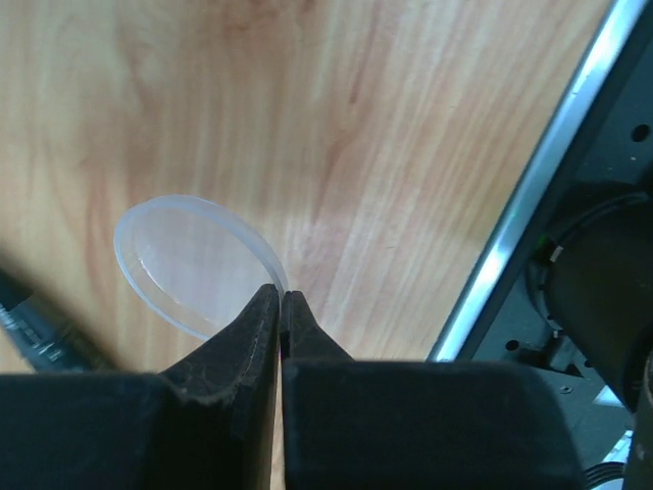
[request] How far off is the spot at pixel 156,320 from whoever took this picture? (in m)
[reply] Approximately 0.205 m
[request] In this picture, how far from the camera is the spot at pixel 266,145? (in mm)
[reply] Approximately 168 mm
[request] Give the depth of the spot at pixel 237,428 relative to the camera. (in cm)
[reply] Approximately 5.9 cm
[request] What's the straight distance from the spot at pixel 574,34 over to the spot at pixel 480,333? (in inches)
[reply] Approximately 5.1 in
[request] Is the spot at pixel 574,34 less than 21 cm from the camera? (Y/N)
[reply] Y
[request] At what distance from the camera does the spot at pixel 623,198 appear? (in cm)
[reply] Approximately 16.7 cm
